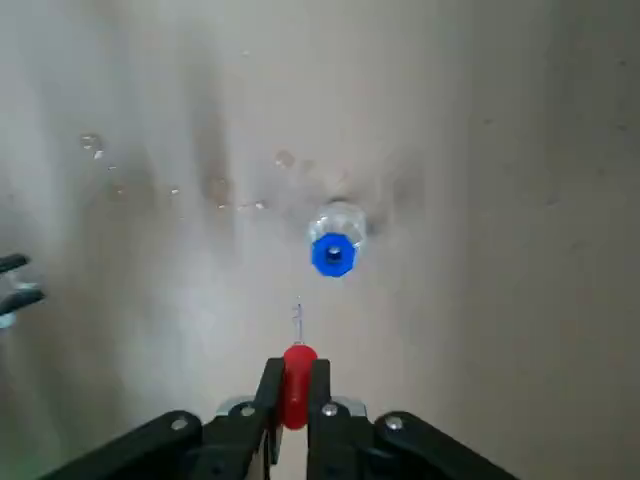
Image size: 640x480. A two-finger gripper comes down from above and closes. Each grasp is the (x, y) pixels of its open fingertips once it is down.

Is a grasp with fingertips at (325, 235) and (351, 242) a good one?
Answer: No

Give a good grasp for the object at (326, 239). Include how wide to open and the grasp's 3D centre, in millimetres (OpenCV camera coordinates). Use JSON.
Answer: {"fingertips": [[305, 231], [370, 246]], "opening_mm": 57, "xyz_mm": [15, -2, 334]}

